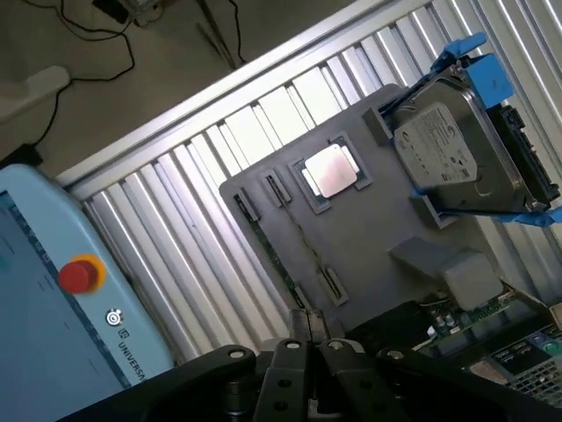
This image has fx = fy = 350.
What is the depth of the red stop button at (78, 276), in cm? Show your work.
Real size ≈ 2.9 cm
Edges: (78, 260), (78, 293)
Size in pixels = 293 - 260 = 33 px
Depth = focal length · real size / size in pixels = 350 · 2.9 / 33 = 30.8 cm
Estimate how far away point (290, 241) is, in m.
0.350
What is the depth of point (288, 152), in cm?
34.7
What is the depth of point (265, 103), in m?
0.352
